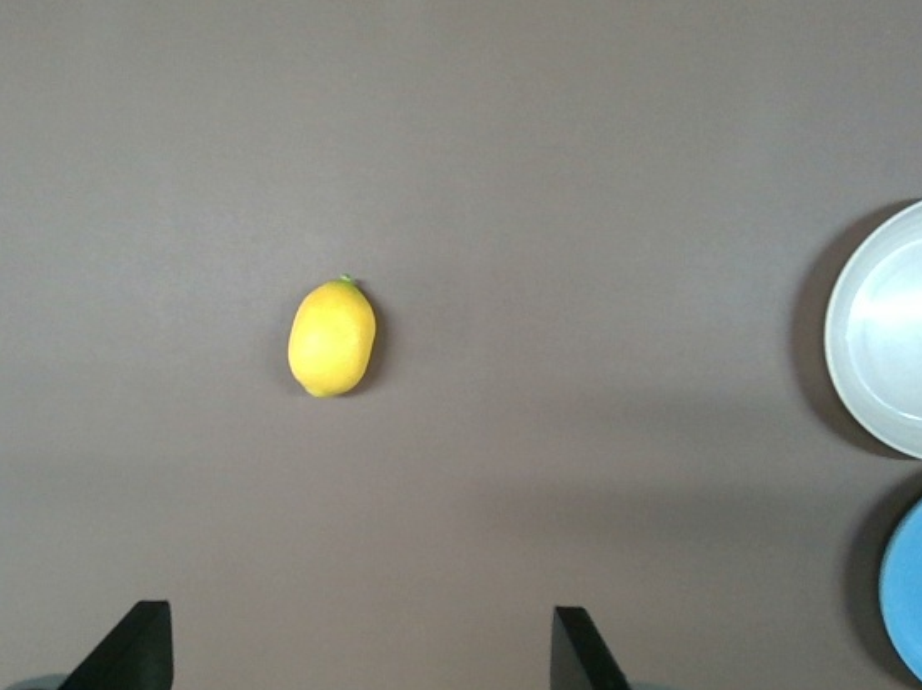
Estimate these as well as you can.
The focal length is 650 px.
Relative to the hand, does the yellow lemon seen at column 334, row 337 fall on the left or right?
It's left for the yellow lemon seen at column 334, row 337.
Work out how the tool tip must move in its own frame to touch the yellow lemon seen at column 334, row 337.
You'd move 1.6 inches left, 3.0 inches up and 12.2 inches forward.
